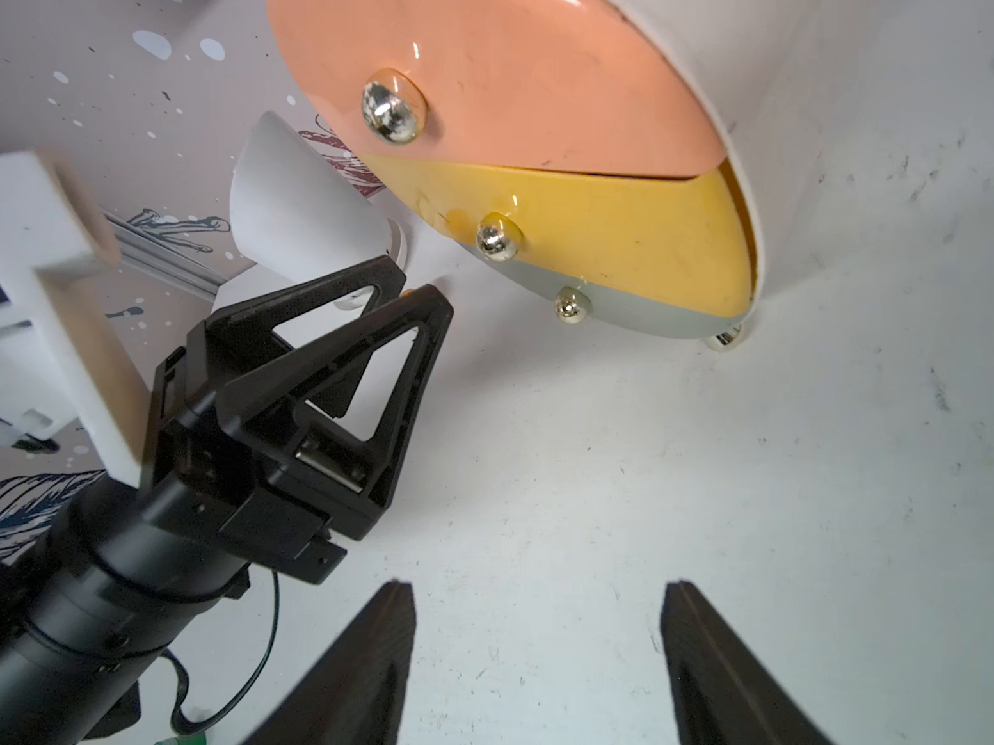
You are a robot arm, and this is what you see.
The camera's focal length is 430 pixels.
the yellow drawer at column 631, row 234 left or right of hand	right
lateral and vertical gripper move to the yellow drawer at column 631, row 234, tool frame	0.035 m right, then 0.054 m up
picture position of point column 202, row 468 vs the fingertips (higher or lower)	higher
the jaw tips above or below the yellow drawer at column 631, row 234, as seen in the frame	below
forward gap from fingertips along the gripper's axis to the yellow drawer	0.102 m
